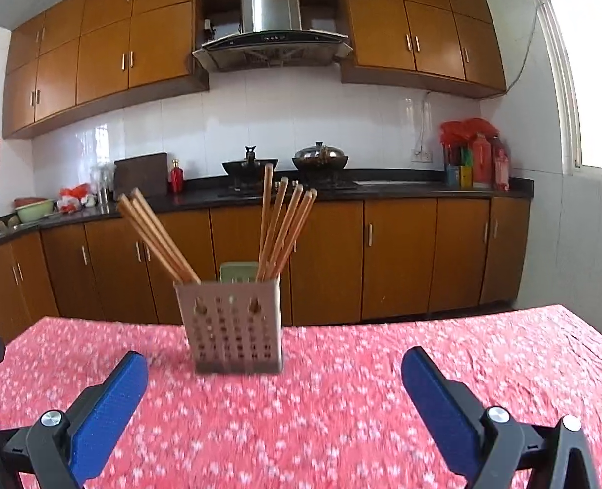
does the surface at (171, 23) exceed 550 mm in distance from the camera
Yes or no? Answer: Yes
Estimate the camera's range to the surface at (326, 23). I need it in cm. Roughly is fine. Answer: 172 cm
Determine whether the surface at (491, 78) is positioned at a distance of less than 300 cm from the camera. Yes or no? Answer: Yes
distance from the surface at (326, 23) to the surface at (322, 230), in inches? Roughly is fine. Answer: 59 in
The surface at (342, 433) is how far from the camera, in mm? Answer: 284 mm
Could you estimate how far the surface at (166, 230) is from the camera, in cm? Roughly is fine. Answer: 142 cm
